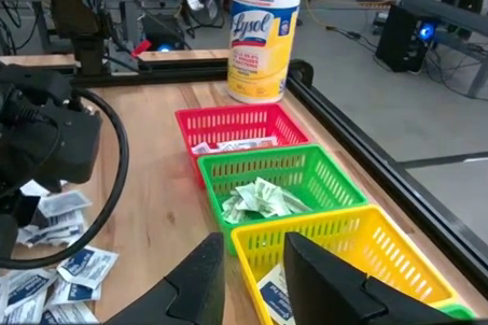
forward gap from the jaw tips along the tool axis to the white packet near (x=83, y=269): 18 cm
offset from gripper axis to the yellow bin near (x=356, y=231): Right by 12 cm, down by 11 cm
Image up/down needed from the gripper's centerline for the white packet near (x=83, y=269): Down
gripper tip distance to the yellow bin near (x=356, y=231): 27 cm
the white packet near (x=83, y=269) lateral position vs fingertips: Left by 15 cm
